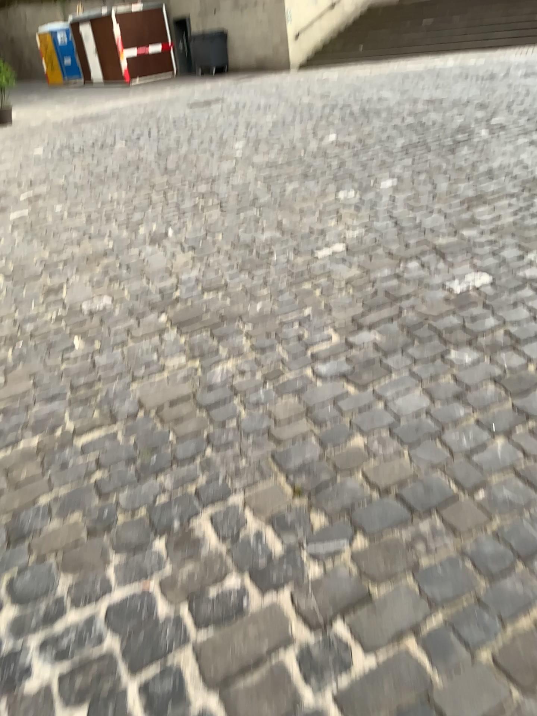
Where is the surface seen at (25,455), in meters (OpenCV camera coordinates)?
(-0.94, 0.38, 2.29)

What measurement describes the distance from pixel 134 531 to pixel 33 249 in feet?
10.8

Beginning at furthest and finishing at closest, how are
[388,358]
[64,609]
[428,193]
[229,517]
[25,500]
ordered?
[428,193], [388,358], [25,500], [229,517], [64,609]

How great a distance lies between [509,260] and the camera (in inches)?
123

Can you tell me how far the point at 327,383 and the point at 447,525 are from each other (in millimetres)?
842

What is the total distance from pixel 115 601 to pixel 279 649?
0.51 metres

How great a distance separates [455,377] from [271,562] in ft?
3.46

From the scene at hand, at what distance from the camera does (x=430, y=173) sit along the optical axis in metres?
4.77

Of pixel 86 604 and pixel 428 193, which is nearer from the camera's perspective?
pixel 86 604

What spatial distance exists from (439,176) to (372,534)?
12.1 feet

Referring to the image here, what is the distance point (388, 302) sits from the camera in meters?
2.92

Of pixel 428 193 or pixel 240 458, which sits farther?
pixel 428 193

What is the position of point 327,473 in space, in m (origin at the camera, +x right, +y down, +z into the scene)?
(0.19, 0.38, 1.96)

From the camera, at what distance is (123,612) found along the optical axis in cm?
164

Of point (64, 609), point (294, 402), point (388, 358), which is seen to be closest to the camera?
point (64, 609)

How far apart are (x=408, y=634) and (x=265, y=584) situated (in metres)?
0.40

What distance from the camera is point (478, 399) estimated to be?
84.9 inches

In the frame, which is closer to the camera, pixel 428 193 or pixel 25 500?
pixel 25 500

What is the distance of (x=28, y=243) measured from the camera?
15.3 feet

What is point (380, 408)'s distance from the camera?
2209mm

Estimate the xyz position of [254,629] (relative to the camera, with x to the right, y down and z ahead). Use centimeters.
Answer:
(-4, 70, 152)

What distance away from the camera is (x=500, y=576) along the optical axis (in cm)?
153

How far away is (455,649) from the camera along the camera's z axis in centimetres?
138
